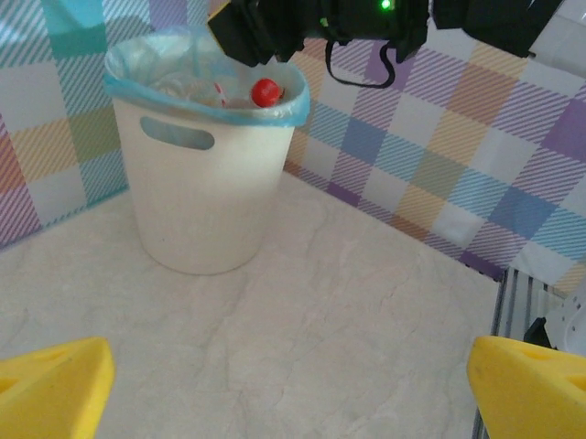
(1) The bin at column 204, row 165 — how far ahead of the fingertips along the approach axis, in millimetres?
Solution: It's 349 millimeters.
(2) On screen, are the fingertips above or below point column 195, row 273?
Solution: The fingertips appear below point column 195, row 273 in the picture.
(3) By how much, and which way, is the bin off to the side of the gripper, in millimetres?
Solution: 100 millimeters left, more or less.
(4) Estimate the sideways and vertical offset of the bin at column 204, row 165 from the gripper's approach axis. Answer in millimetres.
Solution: Move 100 millimeters left and 57 millimeters down.
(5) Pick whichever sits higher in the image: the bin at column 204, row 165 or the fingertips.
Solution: The bin at column 204, row 165 is higher in the image.
